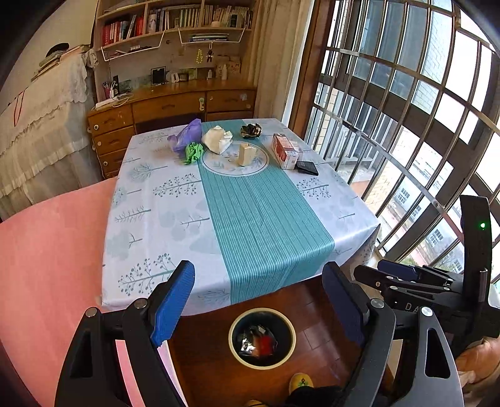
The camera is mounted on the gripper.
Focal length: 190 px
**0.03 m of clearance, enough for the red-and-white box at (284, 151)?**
Nope.

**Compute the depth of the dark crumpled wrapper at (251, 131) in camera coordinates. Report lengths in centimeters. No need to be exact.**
About 62 cm.

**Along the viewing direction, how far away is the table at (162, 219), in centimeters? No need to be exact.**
About 37 cm.

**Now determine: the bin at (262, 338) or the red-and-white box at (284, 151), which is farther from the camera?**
The bin.

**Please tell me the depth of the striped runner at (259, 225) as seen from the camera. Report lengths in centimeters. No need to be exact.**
About 40 cm.

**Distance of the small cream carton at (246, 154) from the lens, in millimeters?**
About 508 mm.

